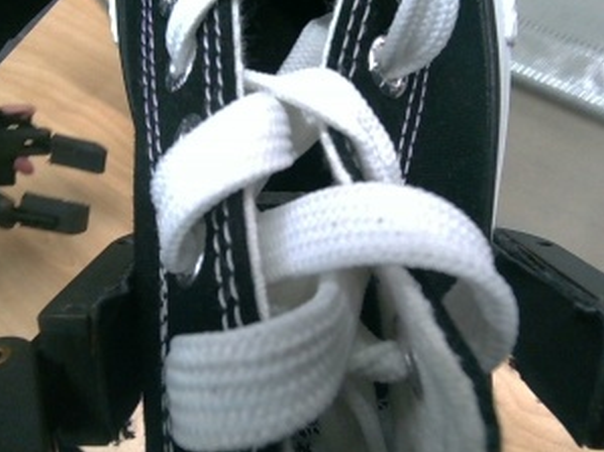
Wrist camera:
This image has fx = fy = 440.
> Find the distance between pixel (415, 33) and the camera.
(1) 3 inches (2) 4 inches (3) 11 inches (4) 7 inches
(1)
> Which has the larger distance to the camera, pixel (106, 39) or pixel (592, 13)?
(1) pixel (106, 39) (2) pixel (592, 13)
(1)
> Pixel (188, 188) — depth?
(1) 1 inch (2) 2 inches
(2)
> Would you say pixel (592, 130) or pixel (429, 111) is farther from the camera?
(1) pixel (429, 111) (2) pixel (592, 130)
(2)
